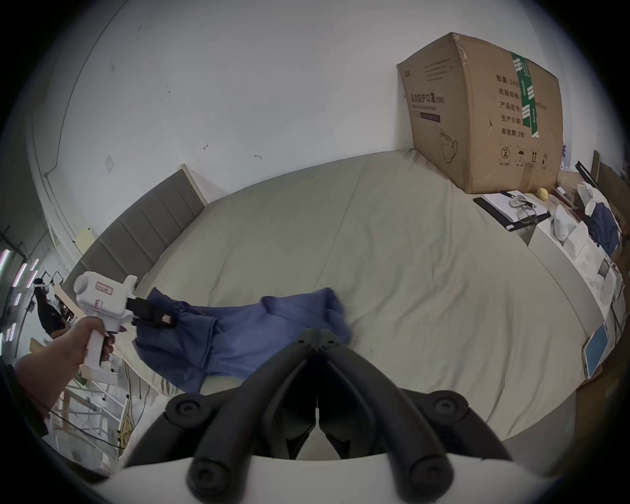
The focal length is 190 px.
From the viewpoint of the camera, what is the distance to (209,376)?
10.54 inches

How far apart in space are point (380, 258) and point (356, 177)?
0.46 metres

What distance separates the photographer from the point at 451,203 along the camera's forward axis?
0.42 m

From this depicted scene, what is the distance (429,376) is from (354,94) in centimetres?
113.4

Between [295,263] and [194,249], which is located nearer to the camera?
[295,263]

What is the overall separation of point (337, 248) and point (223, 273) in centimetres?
33.0

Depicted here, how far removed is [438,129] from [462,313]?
2.171 ft

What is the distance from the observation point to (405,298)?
28.6cm

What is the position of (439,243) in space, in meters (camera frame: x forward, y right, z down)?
(0.342, 0.268, -0.019)

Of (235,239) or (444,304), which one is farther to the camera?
(235,239)

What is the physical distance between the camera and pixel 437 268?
0.30 m

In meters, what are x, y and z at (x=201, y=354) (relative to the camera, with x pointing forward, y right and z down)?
(0.279, -0.216, 0.194)

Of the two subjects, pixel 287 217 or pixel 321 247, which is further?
pixel 287 217

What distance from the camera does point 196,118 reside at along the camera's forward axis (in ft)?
2.78

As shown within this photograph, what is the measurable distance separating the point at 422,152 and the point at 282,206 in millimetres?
741

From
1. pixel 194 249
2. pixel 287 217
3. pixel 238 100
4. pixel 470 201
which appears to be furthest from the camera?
pixel 238 100

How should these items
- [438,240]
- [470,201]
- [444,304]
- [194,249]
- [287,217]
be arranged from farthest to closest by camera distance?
[194,249]
[287,217]
[470,201]
[438,240]
[444,304]

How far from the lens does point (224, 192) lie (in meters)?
1.23

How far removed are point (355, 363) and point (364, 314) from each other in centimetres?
23.7

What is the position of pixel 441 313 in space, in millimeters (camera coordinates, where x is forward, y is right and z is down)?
(243, 201, 97)

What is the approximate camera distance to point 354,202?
55.7 cm

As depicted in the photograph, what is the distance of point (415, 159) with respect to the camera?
71.2cm

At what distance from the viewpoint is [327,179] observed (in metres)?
0.78
